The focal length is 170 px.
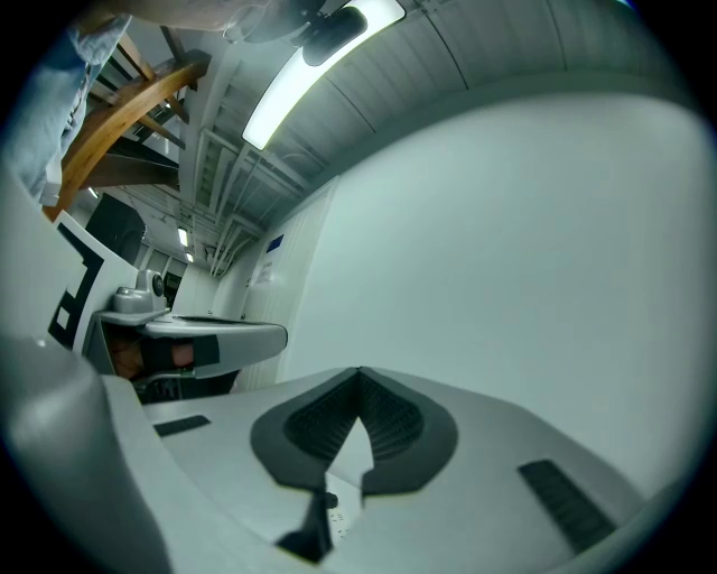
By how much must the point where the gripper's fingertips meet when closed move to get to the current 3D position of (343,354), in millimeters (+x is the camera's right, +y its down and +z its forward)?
(-38, 132, 318)

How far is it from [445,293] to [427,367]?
15.3 cm

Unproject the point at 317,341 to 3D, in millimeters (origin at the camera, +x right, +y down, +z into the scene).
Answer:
(-136, 180, 511)

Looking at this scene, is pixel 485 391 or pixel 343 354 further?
pixel 343 354

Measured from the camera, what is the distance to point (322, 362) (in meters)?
0.460

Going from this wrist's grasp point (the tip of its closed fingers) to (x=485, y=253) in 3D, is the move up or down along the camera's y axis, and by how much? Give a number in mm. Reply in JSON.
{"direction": "up", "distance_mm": 117}

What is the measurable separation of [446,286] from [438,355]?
0.470 ft

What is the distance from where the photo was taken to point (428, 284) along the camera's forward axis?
366 mm

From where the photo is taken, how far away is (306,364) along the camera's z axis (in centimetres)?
49.4

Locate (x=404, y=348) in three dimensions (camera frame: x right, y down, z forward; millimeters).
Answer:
(92, 132, 333)

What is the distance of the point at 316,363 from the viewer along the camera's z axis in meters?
0.469

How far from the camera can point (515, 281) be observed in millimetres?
245

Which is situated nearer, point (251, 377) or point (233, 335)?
point (233, 335)

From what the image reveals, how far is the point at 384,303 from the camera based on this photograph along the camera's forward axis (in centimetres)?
41.8

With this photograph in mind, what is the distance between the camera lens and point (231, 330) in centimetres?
8.8

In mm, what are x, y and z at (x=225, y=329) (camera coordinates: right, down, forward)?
(-82, 27, 85)

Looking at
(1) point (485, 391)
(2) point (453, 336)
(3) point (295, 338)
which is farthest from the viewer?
(3) point (295, 338)

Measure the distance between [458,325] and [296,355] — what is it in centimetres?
51.2

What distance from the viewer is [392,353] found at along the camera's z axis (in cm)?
34.5

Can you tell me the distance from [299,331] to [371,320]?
0.319 m

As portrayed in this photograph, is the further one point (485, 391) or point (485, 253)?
point (485, 253)

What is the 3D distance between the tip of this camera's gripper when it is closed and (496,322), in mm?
279

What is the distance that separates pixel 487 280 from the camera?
0.283 m

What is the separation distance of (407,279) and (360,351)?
0.693 ft

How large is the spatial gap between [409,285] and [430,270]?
0.061m

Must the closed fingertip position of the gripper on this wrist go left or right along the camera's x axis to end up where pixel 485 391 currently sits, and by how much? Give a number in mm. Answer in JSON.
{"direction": "right", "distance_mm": 207}

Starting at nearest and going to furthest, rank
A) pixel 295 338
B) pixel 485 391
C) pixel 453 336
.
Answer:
pixel 485 391 → pixel 453 336 → pixel 295 338
